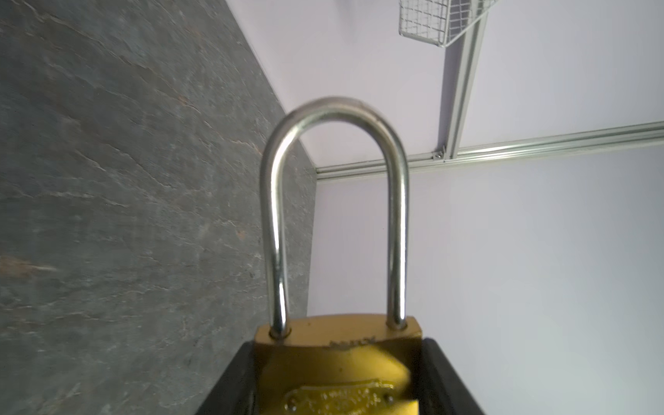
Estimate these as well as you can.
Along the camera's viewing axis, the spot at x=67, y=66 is 20.0 centimeters out.
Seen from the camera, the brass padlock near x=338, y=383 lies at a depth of 7.7 centimeters.
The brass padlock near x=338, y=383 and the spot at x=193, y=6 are 43.0 centimeters apart.
